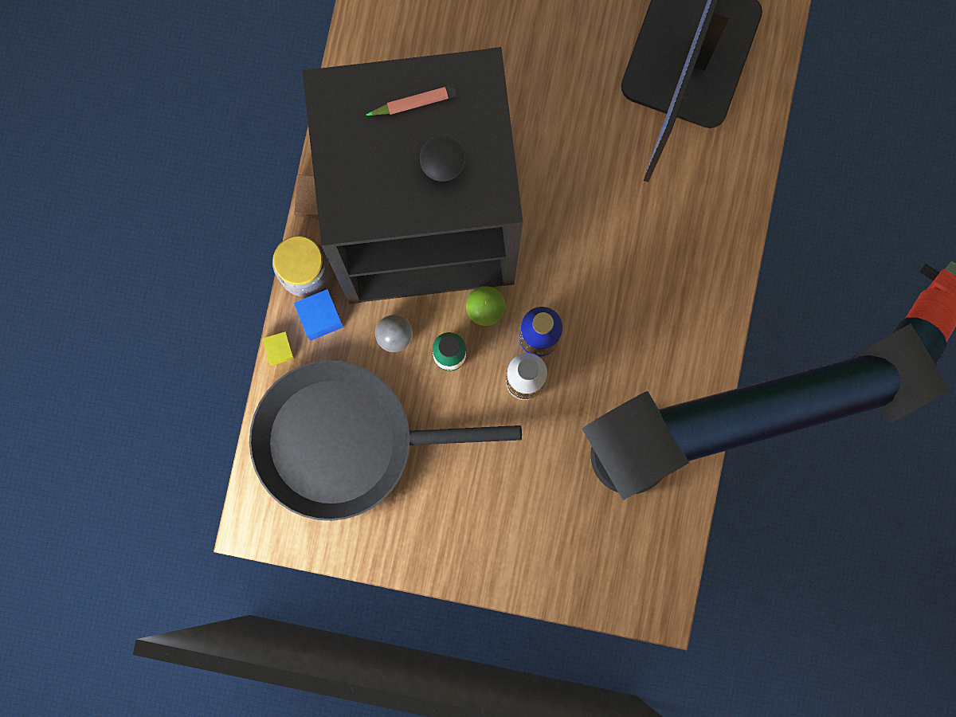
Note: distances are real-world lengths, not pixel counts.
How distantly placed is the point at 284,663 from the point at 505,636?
1.093m

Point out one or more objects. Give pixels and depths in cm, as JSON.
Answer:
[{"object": "jar", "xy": [301, 265], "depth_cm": 267.5}, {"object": "pan", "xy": [339, 440], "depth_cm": 275.2}]

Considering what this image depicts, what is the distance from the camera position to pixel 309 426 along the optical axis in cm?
275.4

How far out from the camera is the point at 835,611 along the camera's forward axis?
3.453 m

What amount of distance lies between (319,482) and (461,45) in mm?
712

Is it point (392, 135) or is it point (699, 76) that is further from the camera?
point (699, 76)

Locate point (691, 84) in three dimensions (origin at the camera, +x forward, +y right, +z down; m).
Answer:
(2.809, 0.329, -0.423)

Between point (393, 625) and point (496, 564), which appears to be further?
point (393, 625)

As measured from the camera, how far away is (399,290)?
276.4cm

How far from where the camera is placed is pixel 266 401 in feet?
8.938

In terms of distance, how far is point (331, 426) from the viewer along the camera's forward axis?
9.035ft

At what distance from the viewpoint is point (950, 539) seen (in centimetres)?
346.9

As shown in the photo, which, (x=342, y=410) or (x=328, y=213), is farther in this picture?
(x=342, y=410)

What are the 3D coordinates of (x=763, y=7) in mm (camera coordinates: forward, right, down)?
(2834, 445, -547)

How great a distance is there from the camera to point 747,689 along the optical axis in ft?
11.272

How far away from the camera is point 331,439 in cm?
275.2

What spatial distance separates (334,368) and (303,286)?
13.6 cm

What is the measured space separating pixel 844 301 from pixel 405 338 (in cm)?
114.4
